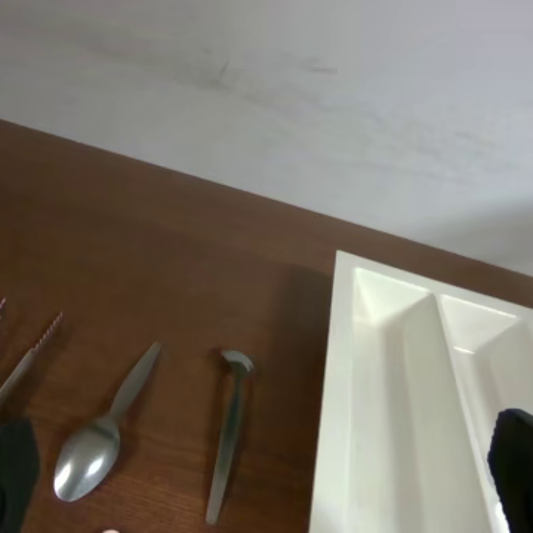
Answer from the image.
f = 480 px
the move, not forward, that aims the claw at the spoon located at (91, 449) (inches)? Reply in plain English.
3.7 in to the left and 5.0 in down in the gripper frame.
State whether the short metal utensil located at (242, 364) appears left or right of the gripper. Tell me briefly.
My answer: left.
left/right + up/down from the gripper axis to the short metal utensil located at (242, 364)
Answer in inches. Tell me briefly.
Move 0.8 in to the left and 5.8 in down.
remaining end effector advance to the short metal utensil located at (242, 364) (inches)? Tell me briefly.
Approx. 8.4 in.
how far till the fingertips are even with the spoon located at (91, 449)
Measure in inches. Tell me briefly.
Estimated 4.6 in.
